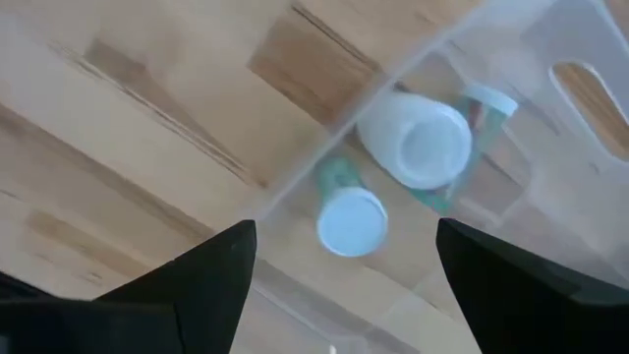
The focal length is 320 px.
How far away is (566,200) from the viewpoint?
7.76 inches

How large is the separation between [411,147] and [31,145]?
0.19 m

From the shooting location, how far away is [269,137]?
0.17 meters

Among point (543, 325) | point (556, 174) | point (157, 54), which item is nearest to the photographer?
point (543, 325)

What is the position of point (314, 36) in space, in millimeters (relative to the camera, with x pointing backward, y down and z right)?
(-155, -68, -4)

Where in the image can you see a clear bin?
(550, 117)

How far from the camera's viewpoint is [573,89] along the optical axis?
0.571ft

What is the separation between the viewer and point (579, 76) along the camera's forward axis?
0.563 ft

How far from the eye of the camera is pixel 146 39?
0.492ft

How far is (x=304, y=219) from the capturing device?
0.616ft

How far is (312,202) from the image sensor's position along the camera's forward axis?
0.18 m

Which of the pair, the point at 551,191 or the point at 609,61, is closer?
the point at 609,61

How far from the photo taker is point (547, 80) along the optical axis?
0.561 ft

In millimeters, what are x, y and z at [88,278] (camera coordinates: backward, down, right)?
(-190, 62, -141)

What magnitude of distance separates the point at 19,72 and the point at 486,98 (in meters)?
0.22

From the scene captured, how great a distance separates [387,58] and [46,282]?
23.5 centimetres

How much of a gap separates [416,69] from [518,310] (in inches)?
5.02
